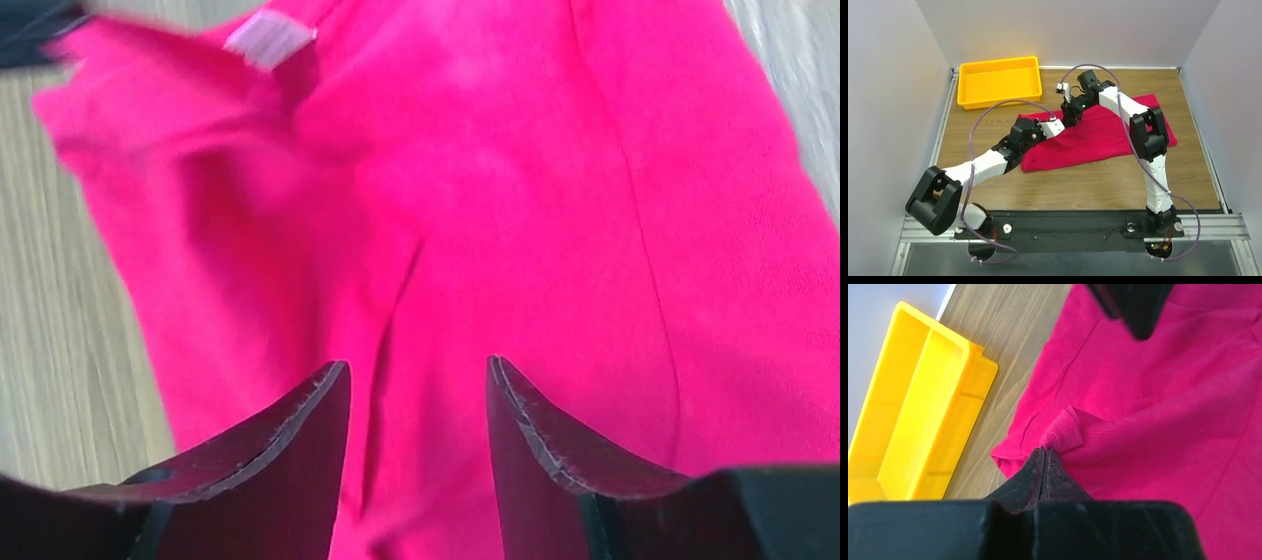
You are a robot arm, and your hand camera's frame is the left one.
1. how much left or right till im lined up with the neck label at pixel <270, 35>
I need it in centimeters. No need to be exact. Tell me briefly.
6 cm to the left, approximately.
